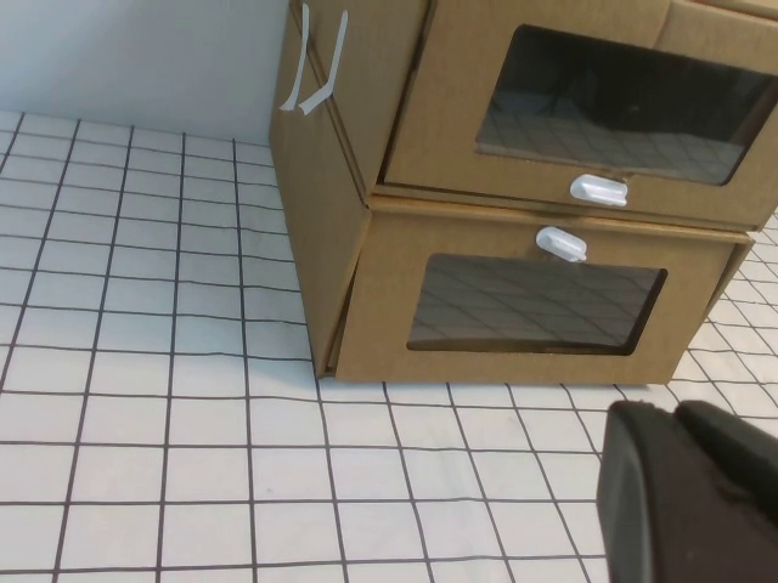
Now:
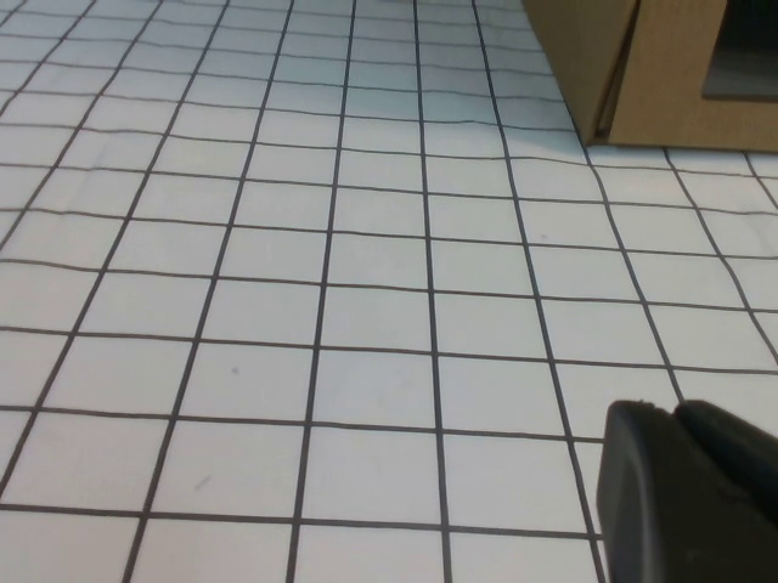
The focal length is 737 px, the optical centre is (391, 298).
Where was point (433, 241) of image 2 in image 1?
[167, 506]
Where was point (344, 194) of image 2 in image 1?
[86, 454]
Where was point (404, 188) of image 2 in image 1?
[146, 442]
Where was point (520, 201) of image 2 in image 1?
[253, 449]
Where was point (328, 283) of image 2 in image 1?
[61, 569]
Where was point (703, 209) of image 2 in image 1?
[405, 448]
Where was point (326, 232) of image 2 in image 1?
[63, 504]
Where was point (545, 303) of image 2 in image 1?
[260, 571]
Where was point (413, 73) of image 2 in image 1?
[171, 291]
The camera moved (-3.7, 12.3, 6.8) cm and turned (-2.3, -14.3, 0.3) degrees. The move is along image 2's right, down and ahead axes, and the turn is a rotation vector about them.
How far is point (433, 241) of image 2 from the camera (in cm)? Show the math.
Same point in image 1: (167, 506)
Lens distortion: small
Without the rotation = (167, 506) rotated by (2.3, 14.3, -0.3) degrees = (360, 467)
Shift in y = 467 − 241 = 226 px
Pixels from centre = 467 − 298 = 169 px
Depth = (focal length × move down − pixels from centre × move ahead) ÷ shift = (737 × 12.3 − 169 × 6.8) ÷ 226 = (9065.1 − 1149.2) ÷ 226 = 7915.9 ÷ 226 = 35.0 cm
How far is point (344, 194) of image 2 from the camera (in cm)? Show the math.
Same point in image 1: (86, 454)
Lens distortion: small
Without the rotation = (86, 454) rotated by (2.3, 14.3, -0.3) degrees = (287, 415)
Shift in y = 415 − 194 = 221 px
Pixels from centre = 415 − 298 = 117 px
Depth = (focal length × move down − pixels from centre × move ahead) ÷ shift = (737 × 12.3 − 117 × 6.8) ÷ 221 = (9065.1 − 795.6) ÷ 221 = 8269.5 ÷ 221 = 37.4 cm
